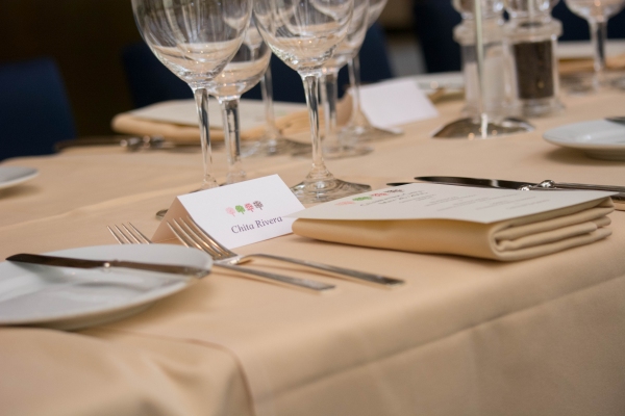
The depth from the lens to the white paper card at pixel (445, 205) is 74.0 cm.
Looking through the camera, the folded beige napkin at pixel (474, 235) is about 68.8 cm away.
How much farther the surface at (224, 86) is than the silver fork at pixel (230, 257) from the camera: 26.6 cm.
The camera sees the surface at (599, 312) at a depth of 71.0 cm.
